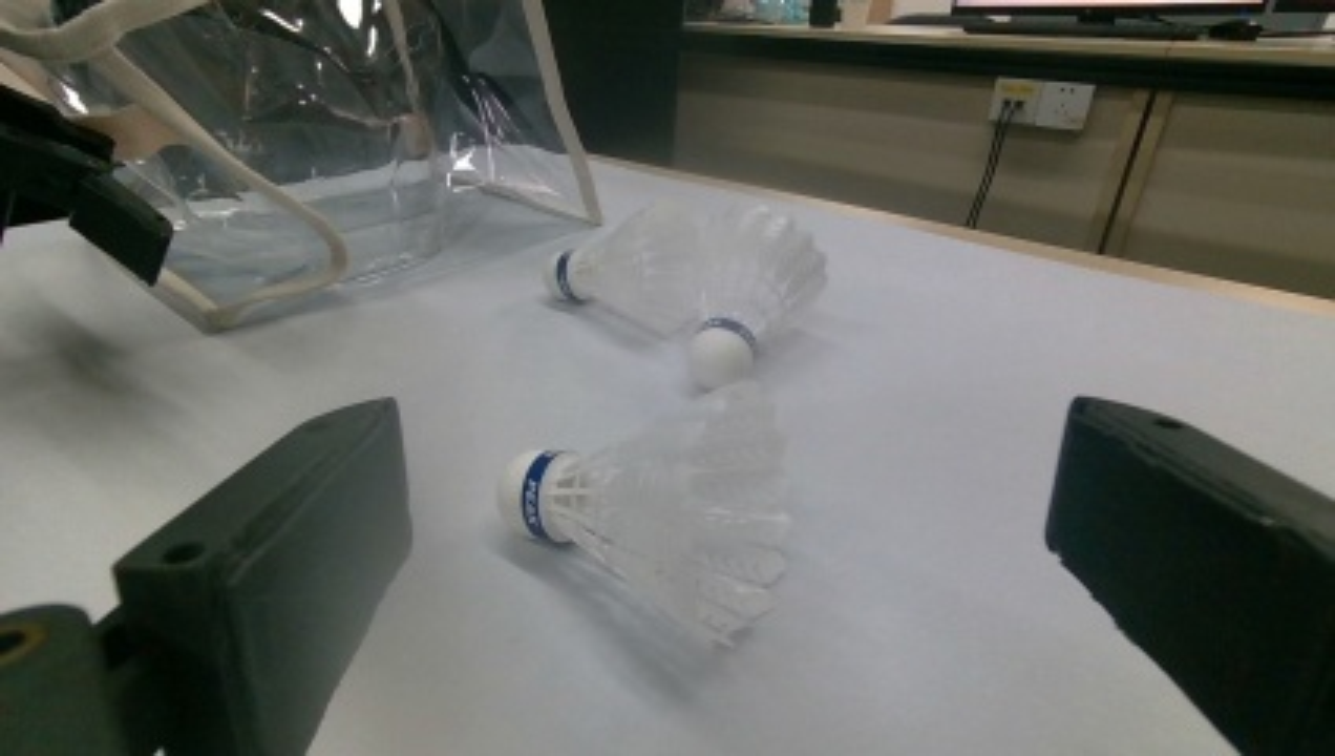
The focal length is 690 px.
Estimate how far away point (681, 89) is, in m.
1.743
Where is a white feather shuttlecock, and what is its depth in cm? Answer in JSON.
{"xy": [631, 272], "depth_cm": 30.7}
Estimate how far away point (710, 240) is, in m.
0.304
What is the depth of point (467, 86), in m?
0.409
